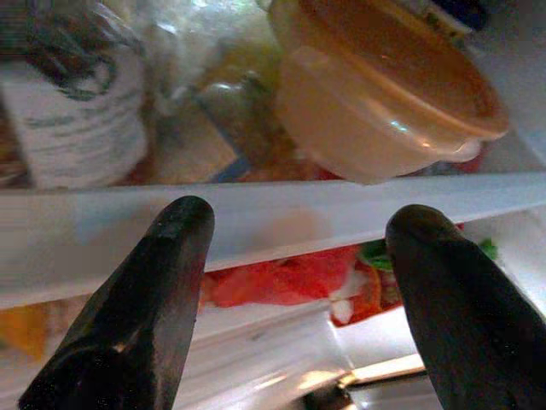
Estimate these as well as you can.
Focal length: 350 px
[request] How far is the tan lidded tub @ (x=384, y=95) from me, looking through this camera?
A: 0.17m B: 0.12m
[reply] B
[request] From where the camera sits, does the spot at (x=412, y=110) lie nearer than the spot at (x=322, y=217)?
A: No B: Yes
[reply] B
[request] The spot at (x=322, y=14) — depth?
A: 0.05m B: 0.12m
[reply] B
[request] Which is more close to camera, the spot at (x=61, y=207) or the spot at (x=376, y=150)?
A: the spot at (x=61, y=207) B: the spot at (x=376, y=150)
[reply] A
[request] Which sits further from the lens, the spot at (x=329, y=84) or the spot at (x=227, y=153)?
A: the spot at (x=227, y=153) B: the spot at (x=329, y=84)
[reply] A
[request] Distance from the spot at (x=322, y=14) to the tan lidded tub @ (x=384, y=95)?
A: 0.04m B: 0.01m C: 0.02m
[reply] A
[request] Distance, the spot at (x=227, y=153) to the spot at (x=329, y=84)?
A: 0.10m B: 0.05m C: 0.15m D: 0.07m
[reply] C
